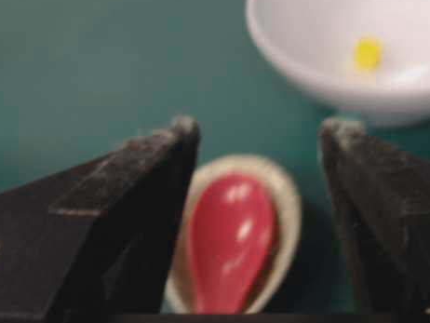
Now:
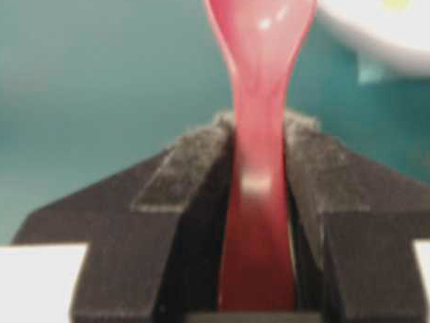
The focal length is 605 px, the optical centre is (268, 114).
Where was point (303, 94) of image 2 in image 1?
[284, 148]
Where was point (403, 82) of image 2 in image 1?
[377, 131]
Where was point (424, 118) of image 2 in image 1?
hidden
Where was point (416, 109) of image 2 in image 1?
hidden
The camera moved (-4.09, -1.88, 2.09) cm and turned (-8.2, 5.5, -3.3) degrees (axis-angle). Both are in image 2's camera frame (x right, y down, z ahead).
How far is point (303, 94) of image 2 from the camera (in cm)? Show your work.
In image 1: (284, 148)
Lens distortion: small
With the camera's turn undone = (284, 148) rotated by (8.2, -5.5, 3.3) degrees = (226, 60)
Shift in x = 226 - 303 = -77 px
Pixels from centre = 226 - 268 = -42 px
Depth = (focal length · move right - pixels from centre · move ahead) / shift = (605 · (-4.09) - (-42) · 2.09) / (-77) = (-2474.45 - (-87.78)) / (-77) = -2386.67 / (-77) = 31.0 cm
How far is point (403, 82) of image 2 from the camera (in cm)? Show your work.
In image 1: (377, 131)
Lens distortion: small
With the camera's turn undone = (377, 131) rotated by (8.2, -5.5, 3.3) degrees = (320, 49)
Shift in x = 320 - 403 = -83 px
Pixels from centre = 320 - 268 = 52 px
Depth = (focal length · move right - pixels from centre · move ahead) / shift = (605 · (-4.09) - 52 · 2.09) / (-83) = (-2474.45 - 108.68) / (-83) = -2583.13 / (-83) = 31.1 cm
